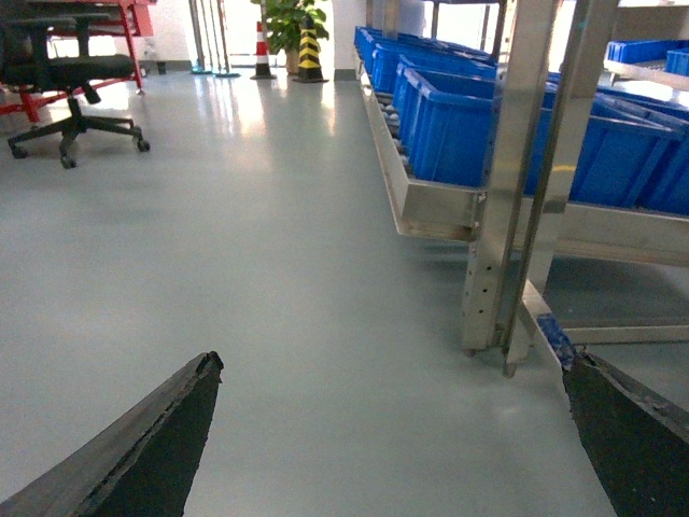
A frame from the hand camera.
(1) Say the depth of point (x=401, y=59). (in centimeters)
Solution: 128 cm.
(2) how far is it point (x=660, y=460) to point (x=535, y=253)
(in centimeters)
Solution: 70 cm.
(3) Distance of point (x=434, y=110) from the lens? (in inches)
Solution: 30 in.
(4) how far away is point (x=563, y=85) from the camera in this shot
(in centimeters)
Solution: 61 cm.
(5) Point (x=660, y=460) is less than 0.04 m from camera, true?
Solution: No.
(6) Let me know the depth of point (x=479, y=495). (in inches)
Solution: 26 in.
